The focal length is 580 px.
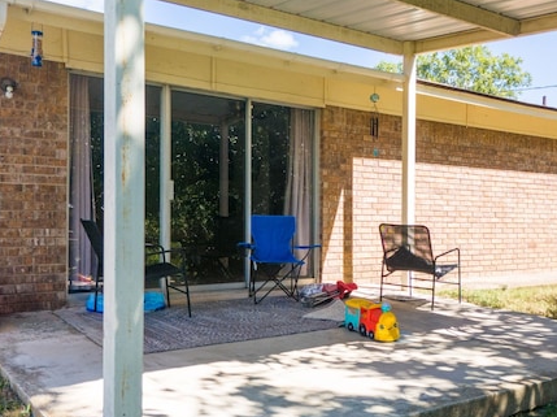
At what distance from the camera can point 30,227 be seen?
5558mm

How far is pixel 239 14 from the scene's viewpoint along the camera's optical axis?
592 cm

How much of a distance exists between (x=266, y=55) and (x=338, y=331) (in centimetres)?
296

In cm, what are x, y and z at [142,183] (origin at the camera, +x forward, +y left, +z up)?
(215, 49, 9)

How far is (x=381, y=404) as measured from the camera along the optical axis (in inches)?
117

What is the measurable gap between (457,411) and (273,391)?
3.25ft

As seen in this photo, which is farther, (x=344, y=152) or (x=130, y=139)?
(x=344, y=152)

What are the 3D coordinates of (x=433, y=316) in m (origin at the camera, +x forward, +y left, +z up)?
(5.43, -1.48, -1.03)

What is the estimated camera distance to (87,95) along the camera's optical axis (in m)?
5.96

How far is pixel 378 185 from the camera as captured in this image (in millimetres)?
7785

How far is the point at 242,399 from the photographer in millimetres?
3044

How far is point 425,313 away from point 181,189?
2895 mm

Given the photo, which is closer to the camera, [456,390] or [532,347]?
[456,390]

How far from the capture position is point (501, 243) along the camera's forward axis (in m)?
9.17

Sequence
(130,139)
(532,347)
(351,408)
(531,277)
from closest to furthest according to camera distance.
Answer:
(130,139), (351,408), (532,347), (531,277)

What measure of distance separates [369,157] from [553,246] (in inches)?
177

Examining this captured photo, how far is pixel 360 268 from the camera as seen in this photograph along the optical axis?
7.65 m

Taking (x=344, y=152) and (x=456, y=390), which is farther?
(x=344, y=152)

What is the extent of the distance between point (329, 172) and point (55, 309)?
11.6ft

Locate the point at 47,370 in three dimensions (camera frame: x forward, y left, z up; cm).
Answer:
(358, 138, -98)

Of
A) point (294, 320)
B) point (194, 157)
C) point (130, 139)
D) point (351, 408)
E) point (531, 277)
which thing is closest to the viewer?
point (130, 139)

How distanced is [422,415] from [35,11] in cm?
441

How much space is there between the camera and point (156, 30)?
5372 mm
